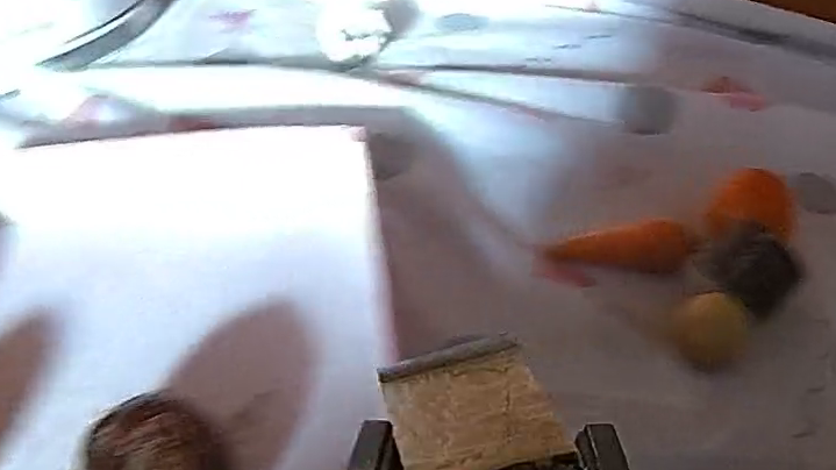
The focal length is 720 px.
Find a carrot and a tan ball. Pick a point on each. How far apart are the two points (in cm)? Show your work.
Carrot: pixel (624, 244), depth ≈ 27.2 cm
Tan ball: pixel (709, 326), depth ≈ 23.9 cm
Difference across the image ≈ 3.7 cm
Depth difference = 27.2 - 23.9 = 3.3 cm
Total distance = √(difference across the image² + depth difference²) = √(3.7² + 3.3²) = 5.0 cm
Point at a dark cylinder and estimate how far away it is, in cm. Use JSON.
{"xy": [747, 266], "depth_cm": 24.6}
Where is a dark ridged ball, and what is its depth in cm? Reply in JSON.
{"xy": [158, 468], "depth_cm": 16.1}
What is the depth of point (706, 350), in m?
0.239
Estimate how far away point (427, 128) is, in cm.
31.7
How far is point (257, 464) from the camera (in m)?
0.191
